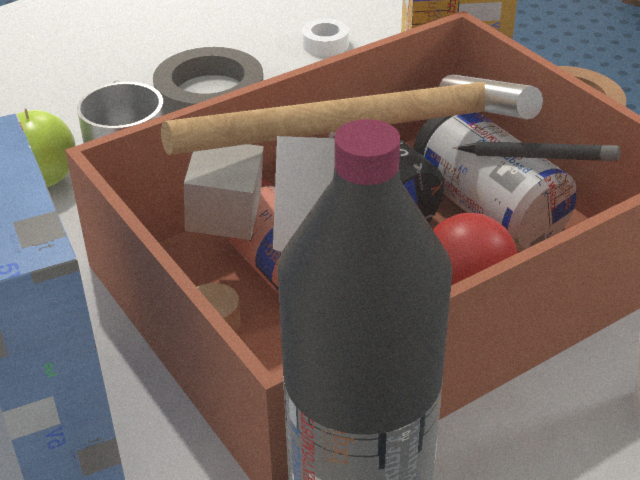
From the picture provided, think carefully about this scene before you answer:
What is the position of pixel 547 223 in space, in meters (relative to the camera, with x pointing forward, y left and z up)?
(0.860, -0.190, 0.014)

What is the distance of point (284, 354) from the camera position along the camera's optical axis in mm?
543

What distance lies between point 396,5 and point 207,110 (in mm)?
462

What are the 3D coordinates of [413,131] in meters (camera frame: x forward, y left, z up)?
(1.006, -0.091, 0.106)

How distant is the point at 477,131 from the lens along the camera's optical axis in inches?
34.87

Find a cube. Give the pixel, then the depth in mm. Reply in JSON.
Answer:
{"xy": [223, 191], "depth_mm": 772}

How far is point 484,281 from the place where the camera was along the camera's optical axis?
0.678 m

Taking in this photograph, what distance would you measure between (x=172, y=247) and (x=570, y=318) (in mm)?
340

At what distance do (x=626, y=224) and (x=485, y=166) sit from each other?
0.498 ft

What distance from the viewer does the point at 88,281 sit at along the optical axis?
0.863 metres

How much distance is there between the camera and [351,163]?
0.464 metres

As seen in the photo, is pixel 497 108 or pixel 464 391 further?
pixel 497 108

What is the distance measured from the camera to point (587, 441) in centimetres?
72.6

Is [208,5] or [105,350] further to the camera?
[208,5]

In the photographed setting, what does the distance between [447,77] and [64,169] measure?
14.05 inches

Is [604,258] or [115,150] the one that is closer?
[604,258]

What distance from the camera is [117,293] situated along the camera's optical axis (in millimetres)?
829

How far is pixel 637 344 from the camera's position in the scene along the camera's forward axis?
31.42 inches
